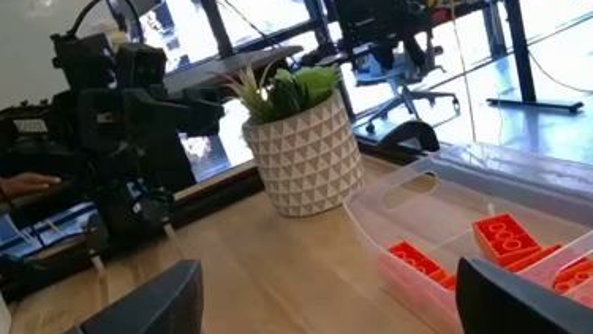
Camera distance of point x=369, y=284 (inches)? Number only.
18.2

Quick one: depth of point x=552, y=212 (inches)? Number only.
18.0

Estimate, in the real 3D scene, the distance from point x=215, y=325 to point x=108, y=320. I need it in inches. Number only.
16.8

Give the range difference of point x=552, y=40 relative to point x=90, y=250. I need it in inches. Number only.
150.8

point x=589, y=269 further than 9 in from cam
(yes/no)
Yes

Point x=215, y=325 is how far from the camera (inches)? Number only.
18.9

